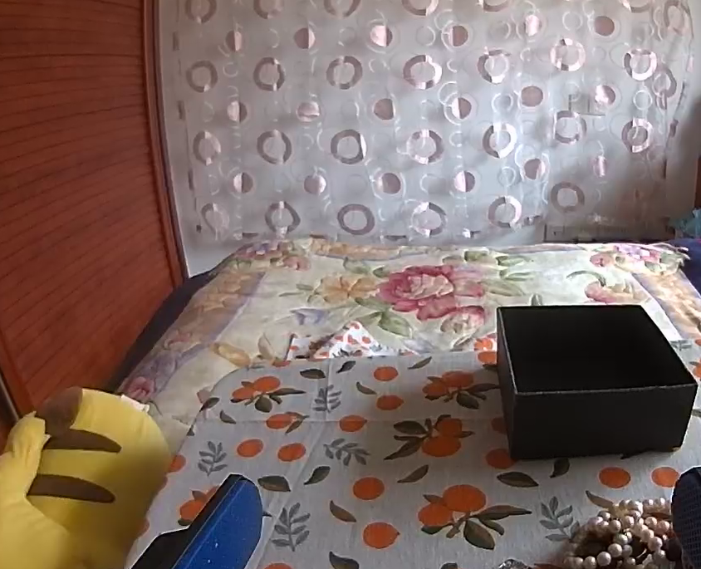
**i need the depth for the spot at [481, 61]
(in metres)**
1.925 metres.

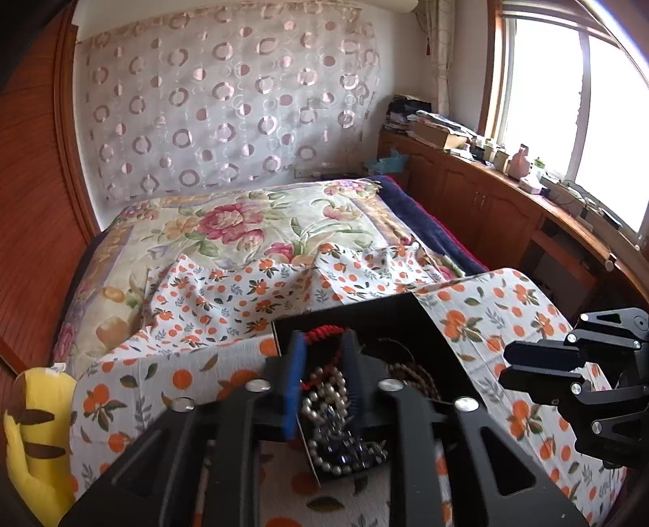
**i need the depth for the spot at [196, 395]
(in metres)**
0.183 metres.

